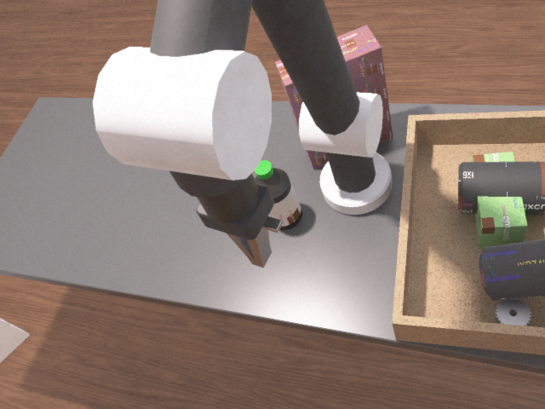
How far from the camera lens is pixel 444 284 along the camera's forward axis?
84.5 cm

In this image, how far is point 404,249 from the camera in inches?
32.22

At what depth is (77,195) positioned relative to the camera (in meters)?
1.189

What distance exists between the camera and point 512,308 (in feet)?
2.542

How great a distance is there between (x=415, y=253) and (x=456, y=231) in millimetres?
80

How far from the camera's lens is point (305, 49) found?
0.619 meters

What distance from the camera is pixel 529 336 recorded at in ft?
2.303

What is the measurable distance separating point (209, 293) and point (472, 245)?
466 mm

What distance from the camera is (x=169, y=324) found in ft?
5.975

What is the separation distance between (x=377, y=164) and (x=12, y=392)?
159.4 centimetres

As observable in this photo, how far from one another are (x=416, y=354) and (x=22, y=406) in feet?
4.386

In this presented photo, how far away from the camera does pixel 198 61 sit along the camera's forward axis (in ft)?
1.277

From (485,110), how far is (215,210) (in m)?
0.716

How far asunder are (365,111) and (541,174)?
293 millimetres

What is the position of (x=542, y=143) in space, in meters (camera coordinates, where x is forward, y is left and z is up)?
(0.935, -0.486, 0.110)

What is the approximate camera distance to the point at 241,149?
0.417 meters

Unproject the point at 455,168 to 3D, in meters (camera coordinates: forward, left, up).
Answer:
(0.957, -0.335, 0.067)

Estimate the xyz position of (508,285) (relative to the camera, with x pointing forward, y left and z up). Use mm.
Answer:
(739, -335, -115)
